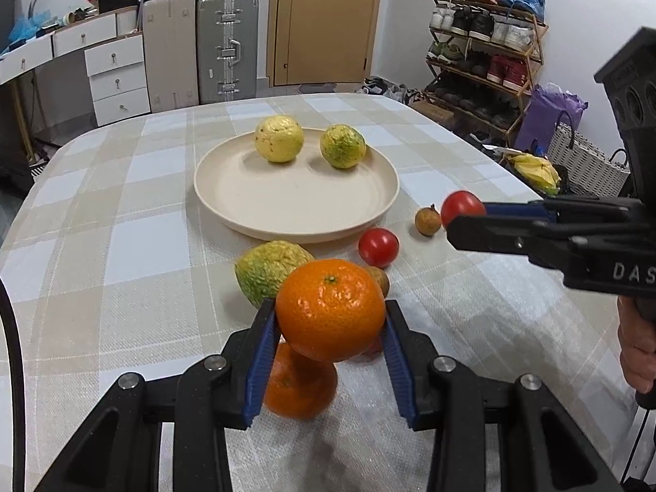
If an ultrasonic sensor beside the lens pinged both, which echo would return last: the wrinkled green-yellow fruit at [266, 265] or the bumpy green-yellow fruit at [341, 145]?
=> the bumpy green-yellow fruit
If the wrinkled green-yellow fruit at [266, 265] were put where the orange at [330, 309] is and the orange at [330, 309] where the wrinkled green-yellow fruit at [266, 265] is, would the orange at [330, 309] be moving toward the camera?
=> no
